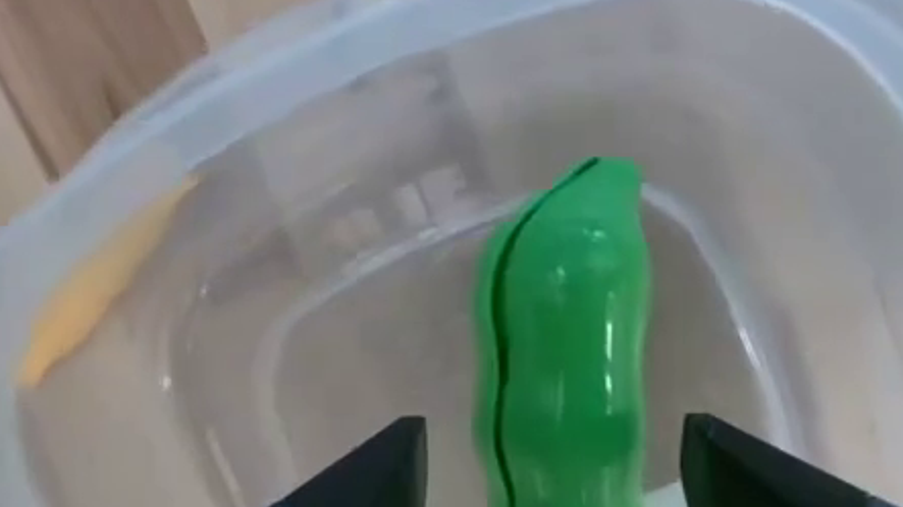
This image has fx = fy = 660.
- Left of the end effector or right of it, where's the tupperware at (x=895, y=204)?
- Relative to my fingers, the tupperware at (x=895, y=204) is on my right.
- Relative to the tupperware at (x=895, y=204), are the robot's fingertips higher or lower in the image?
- The robot's fingertips are lower in the image.
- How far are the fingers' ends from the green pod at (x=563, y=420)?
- The distance from the fingertips to the green pod at (x=563, y=420) is 0.5 centimetres.
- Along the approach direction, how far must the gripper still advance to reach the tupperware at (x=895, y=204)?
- Along where the gripper points, the separation between its tips and the tupperware at (x=895, y=204) is 3.3 centimetres.
